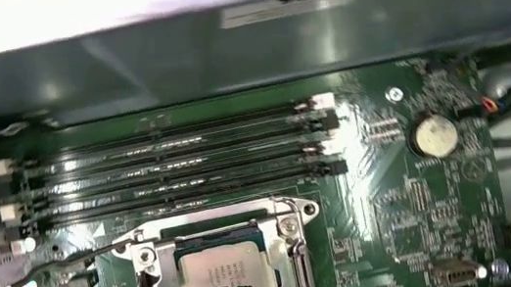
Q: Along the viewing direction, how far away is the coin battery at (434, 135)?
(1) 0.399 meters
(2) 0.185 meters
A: (2) 0.185 meters
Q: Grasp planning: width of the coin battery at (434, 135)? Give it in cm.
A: 2.2 centimeters.
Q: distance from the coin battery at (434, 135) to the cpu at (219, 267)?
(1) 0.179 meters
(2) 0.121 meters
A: (2) 0.121 meters
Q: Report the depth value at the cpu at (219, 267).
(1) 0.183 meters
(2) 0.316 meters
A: (1) 0.183 meters
